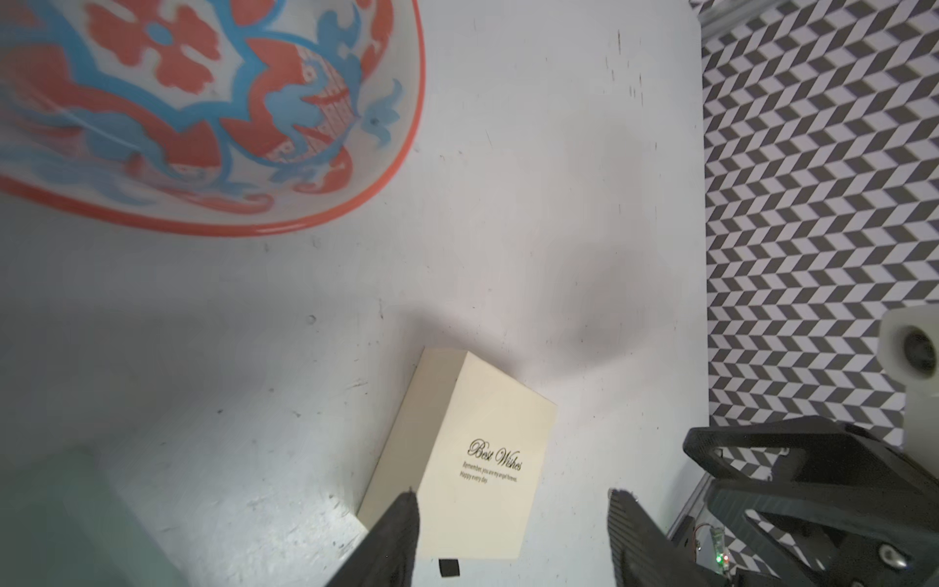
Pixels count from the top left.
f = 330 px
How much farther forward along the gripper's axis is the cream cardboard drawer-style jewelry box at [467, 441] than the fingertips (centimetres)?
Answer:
4.7 cm.
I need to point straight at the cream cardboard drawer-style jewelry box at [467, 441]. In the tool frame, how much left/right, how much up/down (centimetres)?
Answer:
Left: 1.0 cm, down: 3.1 cm.
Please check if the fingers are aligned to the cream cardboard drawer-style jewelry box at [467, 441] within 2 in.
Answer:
Yes.
